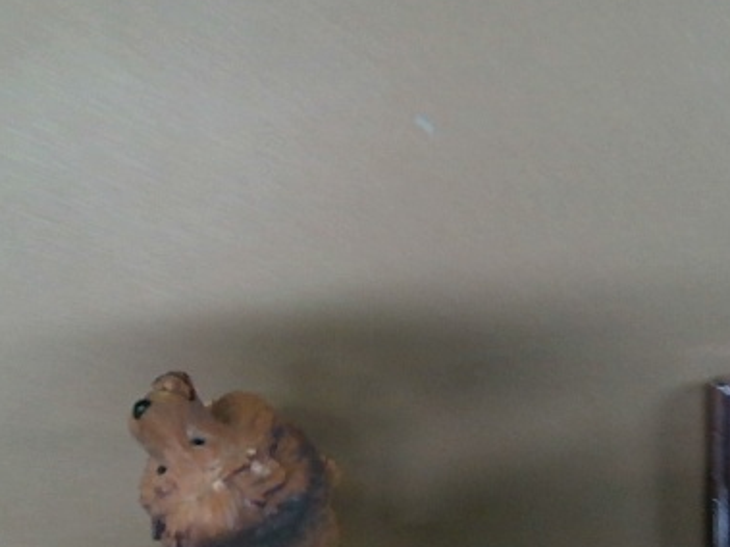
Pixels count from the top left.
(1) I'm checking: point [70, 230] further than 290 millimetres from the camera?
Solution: no
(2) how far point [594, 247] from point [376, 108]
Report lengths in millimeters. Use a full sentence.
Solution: The distance of point [594, 247] from point [376, 108] is about 70 millimetres.
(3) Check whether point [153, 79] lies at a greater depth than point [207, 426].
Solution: yes
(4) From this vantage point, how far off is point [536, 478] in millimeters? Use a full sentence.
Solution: From where the picture was taken, point [536, 478] is about 211 millimetres away.
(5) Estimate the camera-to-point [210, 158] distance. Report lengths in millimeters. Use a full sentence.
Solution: In this image, the depth of point [210, 158] is roughly 195 millimetres.
